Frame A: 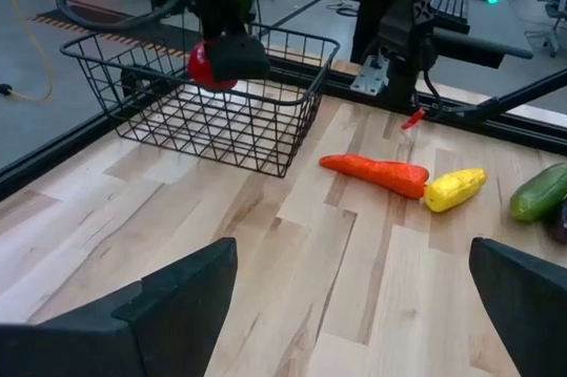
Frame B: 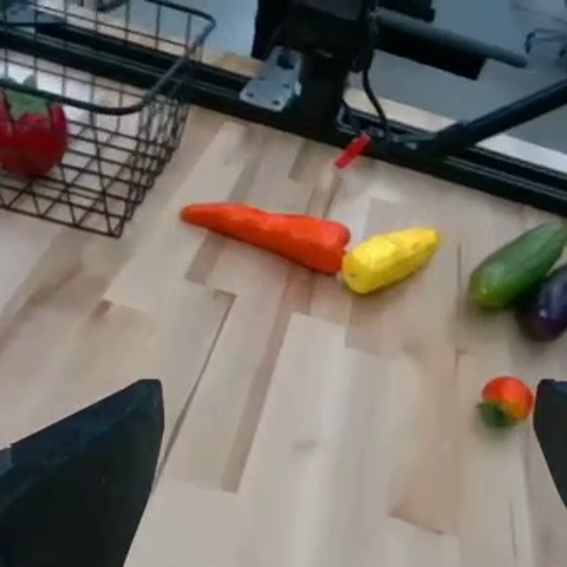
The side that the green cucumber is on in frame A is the right.
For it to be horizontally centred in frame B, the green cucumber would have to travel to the left.
